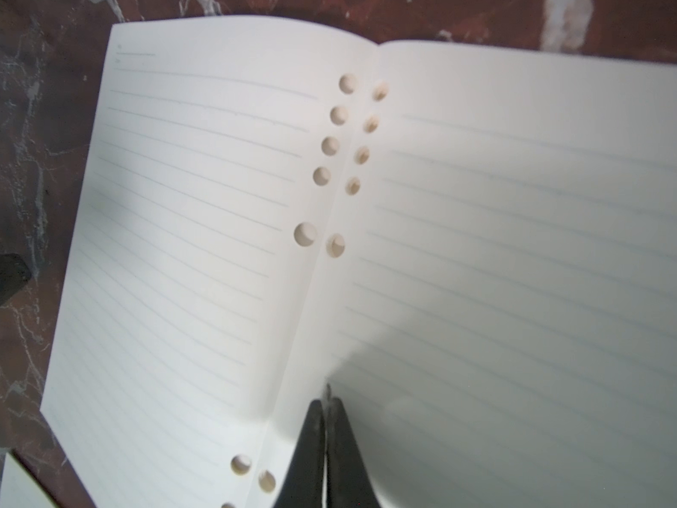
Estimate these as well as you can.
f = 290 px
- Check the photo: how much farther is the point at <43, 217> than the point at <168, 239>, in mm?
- around 44 mm
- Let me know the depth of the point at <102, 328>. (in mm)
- around 142 mm
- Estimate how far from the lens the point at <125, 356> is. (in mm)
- around 134 mm
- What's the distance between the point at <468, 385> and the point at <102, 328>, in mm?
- around 168 mm
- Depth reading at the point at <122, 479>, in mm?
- around 135 mm
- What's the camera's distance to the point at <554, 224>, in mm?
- around 78 mm
